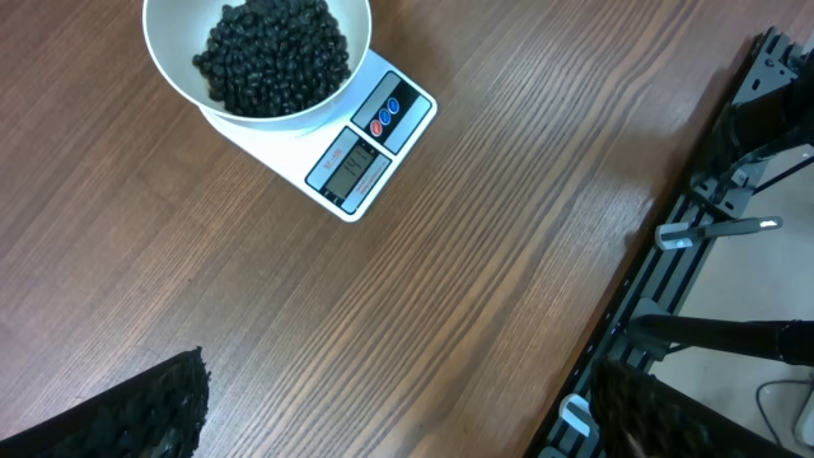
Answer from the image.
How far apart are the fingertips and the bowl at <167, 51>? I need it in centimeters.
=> About 33.0 cm straight-line.
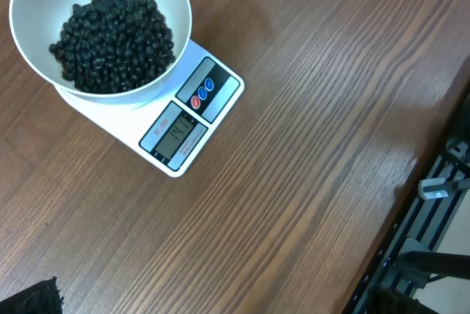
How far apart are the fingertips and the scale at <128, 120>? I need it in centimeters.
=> About 32.1 cm straight-line.
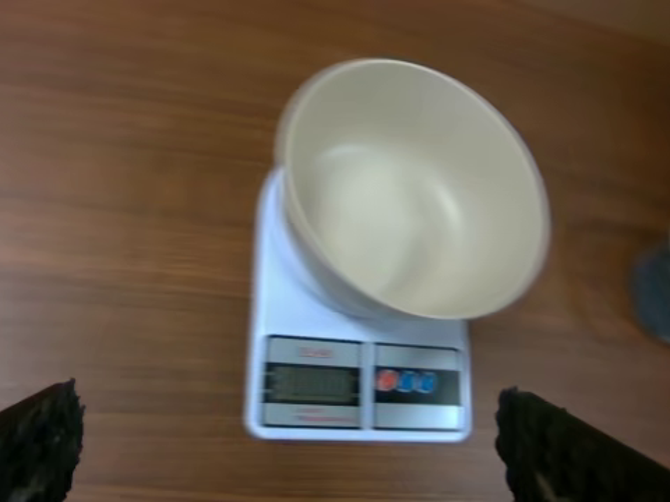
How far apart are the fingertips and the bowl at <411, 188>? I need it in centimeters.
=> About 26.2 cm straight-line.
